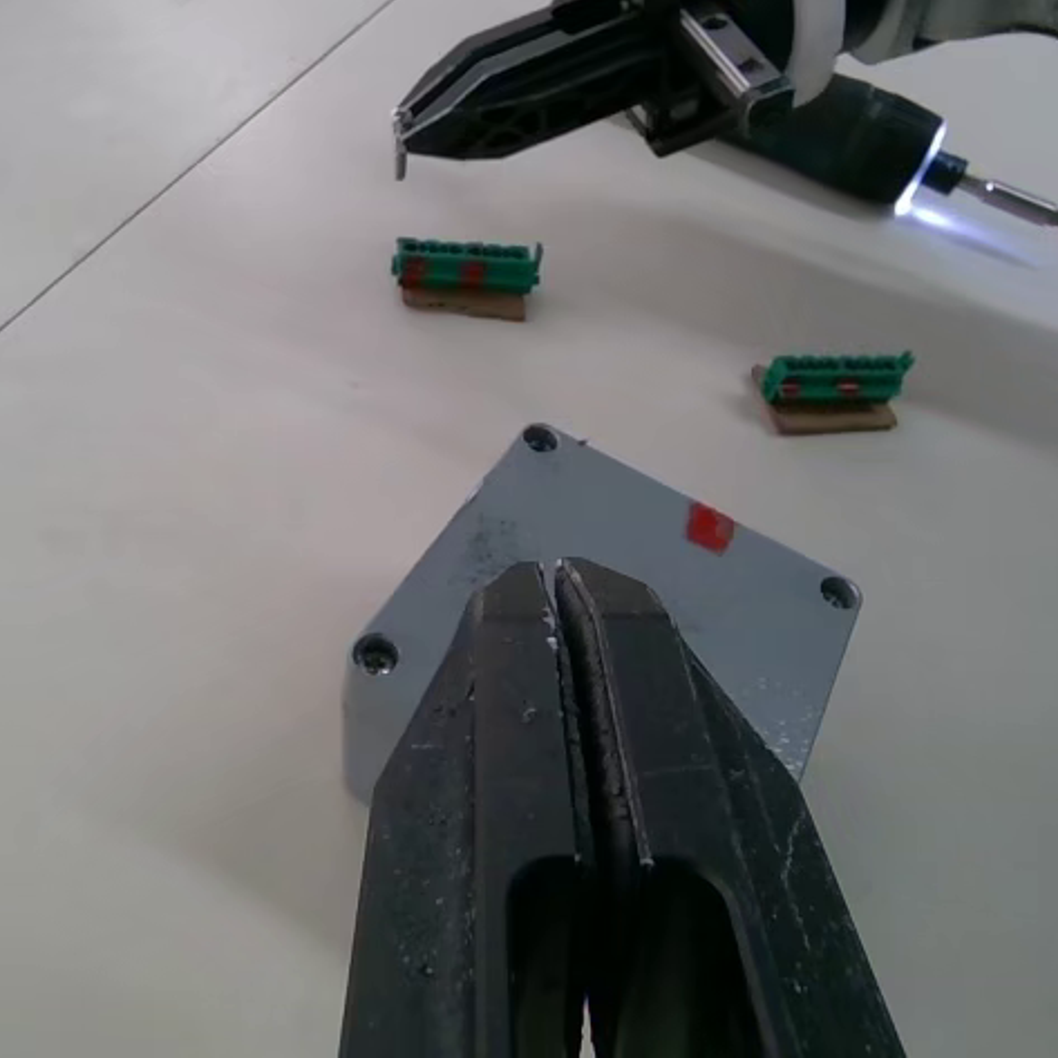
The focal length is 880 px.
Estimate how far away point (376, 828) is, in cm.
6.2
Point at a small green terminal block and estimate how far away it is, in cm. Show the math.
Location: (795, 376)
Edge pixels: (761, 381), (902, 376)
Size in the image = sqrt((902 - 761)^2 + (381 - 376)^2) = 141 px
Physical size: about 4.3 cm
Depth = focal length * physical size / size in the image = 880 * 4.3 / 141 = 26.8 cm
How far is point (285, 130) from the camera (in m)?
0.35
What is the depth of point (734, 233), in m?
0.35
